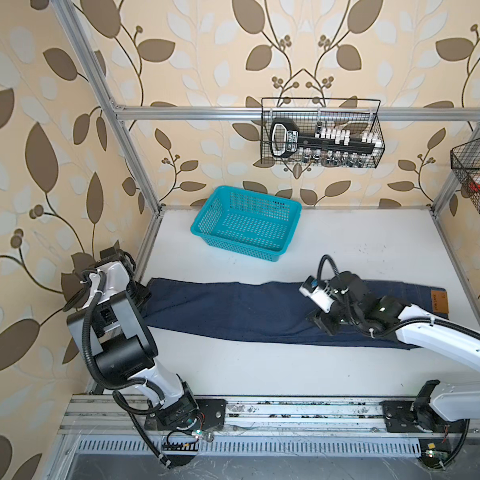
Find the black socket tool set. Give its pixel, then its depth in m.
(321, 147), 0.860 m
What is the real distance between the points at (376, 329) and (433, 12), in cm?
79.5
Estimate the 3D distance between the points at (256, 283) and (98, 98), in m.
0.744
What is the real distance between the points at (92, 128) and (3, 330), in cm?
57.1
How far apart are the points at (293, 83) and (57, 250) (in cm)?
78.5
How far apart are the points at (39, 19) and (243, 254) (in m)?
0.824
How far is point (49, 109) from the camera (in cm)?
69.5
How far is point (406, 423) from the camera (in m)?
0.744
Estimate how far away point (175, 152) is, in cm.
106.9
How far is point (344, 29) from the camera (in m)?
0.773
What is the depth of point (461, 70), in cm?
84.9
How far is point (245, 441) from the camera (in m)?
0.722
